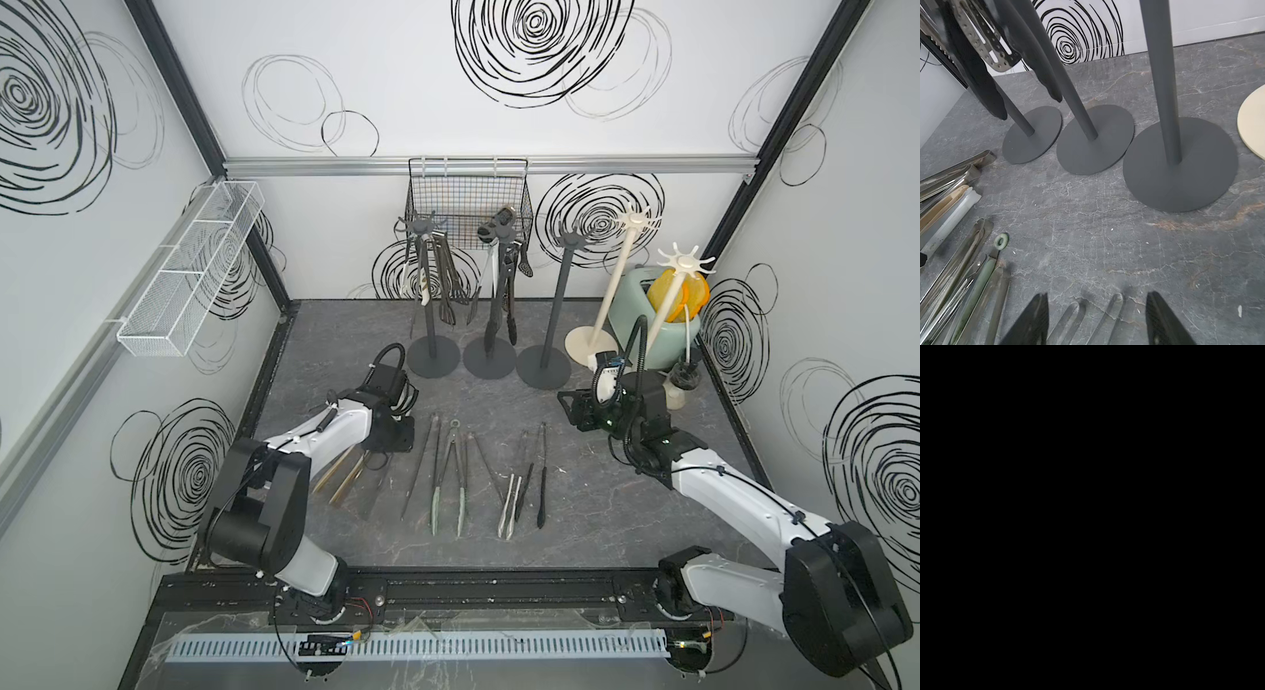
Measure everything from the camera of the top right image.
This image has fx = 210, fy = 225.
- the empty dark grey rack located at 1163,92 offset left or right of the gripper: right 6.0 centimeters
- TCP to the empty dark grey rack located at 1163,92 along tool axis: 14.6 centimeters
- wrist-cam vertical offset from the gripper axis to the empty dark grey rack located at 1163,92: up 7.0 centimeters
